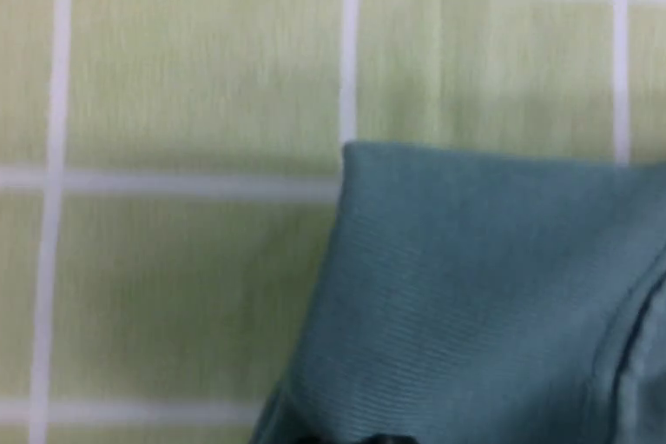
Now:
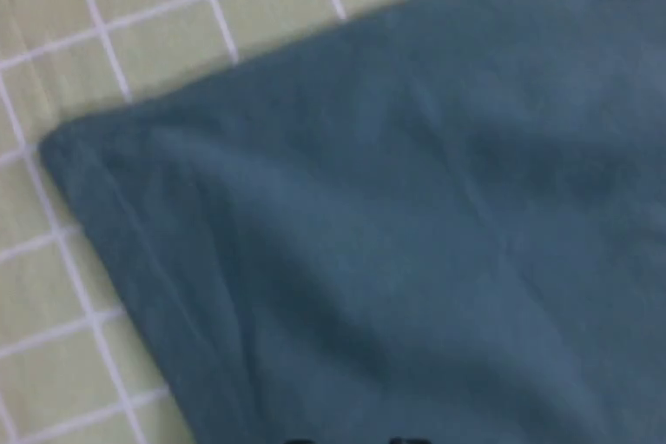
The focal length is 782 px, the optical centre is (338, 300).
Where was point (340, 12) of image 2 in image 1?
out of view
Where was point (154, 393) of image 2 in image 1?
out of view
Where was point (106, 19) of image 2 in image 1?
out of view
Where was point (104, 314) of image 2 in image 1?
out of view
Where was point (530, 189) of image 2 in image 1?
out of view
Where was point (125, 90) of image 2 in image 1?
[611, 143]
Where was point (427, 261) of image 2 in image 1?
out of view
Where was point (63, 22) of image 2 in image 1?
out of view
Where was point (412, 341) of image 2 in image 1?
out of view
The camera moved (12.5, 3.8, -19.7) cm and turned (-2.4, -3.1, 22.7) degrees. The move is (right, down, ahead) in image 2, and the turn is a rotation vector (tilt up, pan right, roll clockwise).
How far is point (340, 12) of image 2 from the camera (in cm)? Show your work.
Match in image 1: out of view, so can't triangulate
Depth ≈ 32.4 cm
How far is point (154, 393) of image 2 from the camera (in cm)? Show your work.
Match in image 1: out of view, so can't triangulate
Depth ≈ 31.6 cm
